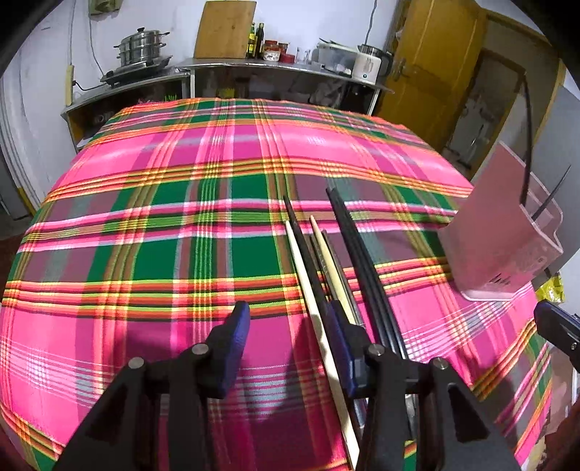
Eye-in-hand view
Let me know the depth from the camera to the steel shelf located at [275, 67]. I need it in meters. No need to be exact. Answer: 0.79
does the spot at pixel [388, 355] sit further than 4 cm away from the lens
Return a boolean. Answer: true
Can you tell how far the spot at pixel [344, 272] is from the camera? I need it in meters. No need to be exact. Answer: 0.17
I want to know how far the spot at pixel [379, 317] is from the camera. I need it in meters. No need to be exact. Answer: 0.15
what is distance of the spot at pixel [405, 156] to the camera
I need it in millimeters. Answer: 340
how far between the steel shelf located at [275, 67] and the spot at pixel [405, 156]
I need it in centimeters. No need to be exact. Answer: 86
